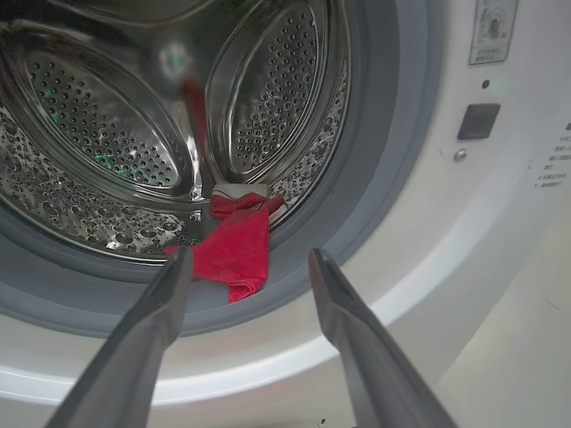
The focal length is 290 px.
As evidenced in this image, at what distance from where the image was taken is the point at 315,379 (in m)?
0.294

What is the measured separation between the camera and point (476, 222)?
7.92 inches

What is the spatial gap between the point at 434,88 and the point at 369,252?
112 mm

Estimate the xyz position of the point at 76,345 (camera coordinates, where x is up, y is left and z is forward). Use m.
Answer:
(-0.104, 0.164, 0.205)

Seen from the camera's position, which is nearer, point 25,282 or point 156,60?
point 25,282

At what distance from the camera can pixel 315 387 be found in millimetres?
307

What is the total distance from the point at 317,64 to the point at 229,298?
0.394 m

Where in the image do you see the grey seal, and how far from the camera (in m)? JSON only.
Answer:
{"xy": [291, 291], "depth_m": 0.228}

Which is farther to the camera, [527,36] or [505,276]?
[505,276]

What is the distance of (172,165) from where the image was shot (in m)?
0.522

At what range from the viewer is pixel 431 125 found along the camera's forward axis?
0.557ft

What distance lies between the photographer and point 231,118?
0.505m

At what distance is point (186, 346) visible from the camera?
0.239 meters

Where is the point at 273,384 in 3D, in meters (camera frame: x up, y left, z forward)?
(-0.171, 0.011, 0.280)

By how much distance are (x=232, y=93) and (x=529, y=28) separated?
1.313 feet

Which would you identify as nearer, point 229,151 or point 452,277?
point 452,277

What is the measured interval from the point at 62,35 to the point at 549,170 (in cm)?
54.7

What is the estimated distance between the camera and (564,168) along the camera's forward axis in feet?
0.623
